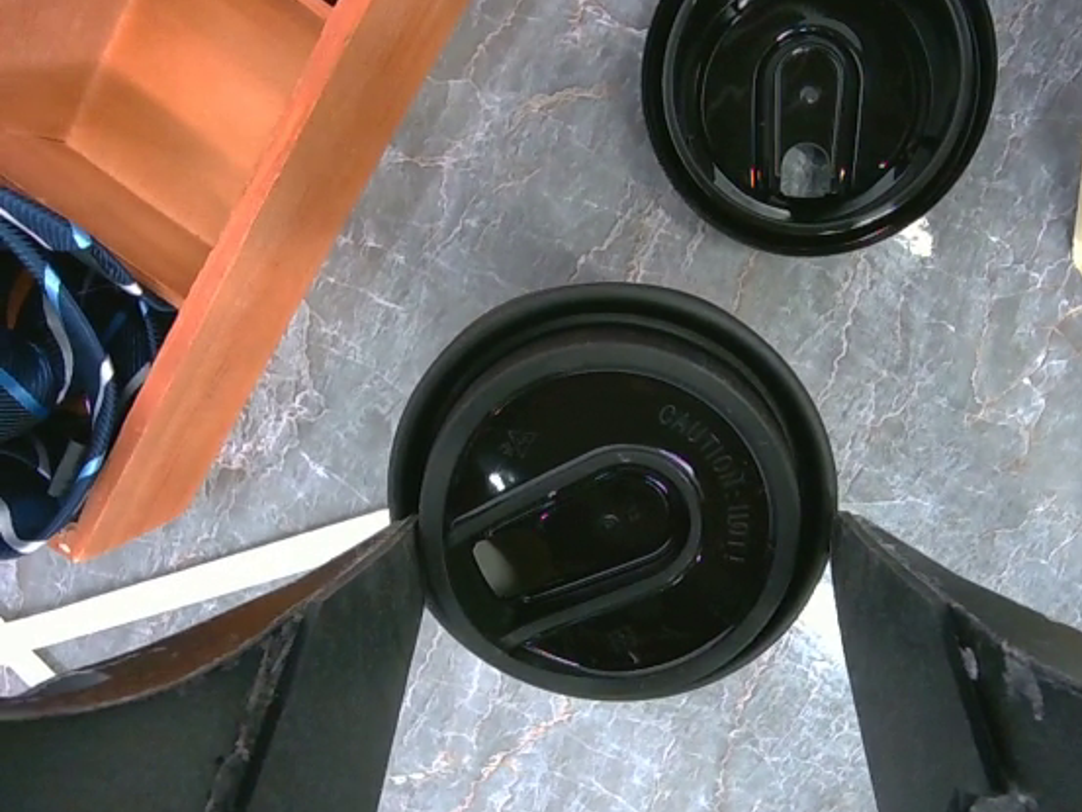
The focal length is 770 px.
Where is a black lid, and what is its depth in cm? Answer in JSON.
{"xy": [818, 96], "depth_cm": 21.2}
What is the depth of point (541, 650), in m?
0.155
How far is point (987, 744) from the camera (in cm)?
8.3
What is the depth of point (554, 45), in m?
0.221
